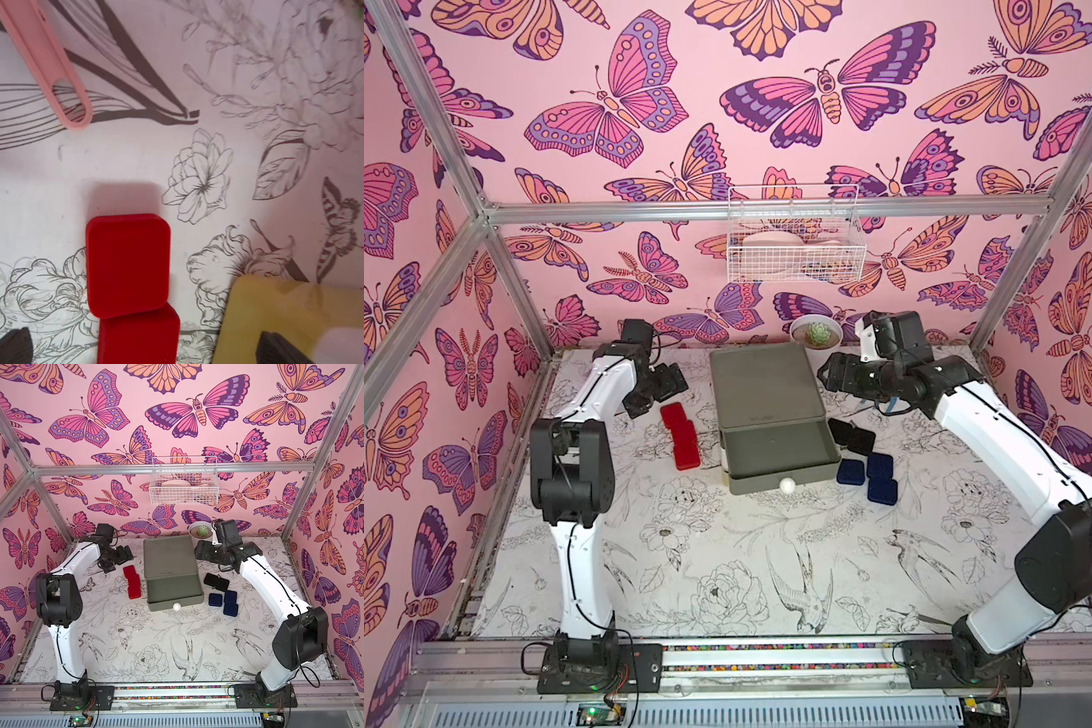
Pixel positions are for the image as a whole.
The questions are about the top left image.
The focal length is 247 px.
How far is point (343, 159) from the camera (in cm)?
22.5
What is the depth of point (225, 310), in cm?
20.5
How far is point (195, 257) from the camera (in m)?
0.19
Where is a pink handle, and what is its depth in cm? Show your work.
Pixel: (50, 58)
Endpoints: (26, 63), (60, 43)
Span in pixels = sqrt((60 - 26)^2 + (63 - 43)^2) = 39 px
Actual span ≈ 2.1 cm
Depth = focal length * actual span / span in pixels = 247 * 2.1 / 39 = 13.3 cm
